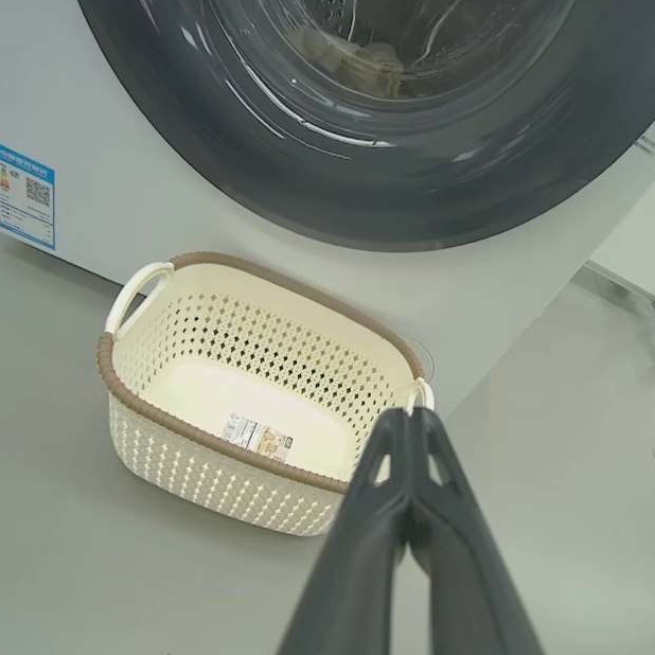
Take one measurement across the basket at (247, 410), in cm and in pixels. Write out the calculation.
Actual size ≈ 24.6 cm
Opposite edges: (205, 506), (303, 286)
Apparent size = √((303 − 205)² + (506 − 286)²) = 241 px
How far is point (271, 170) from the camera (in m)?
0.448
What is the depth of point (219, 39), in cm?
41.8
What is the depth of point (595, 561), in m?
0.693
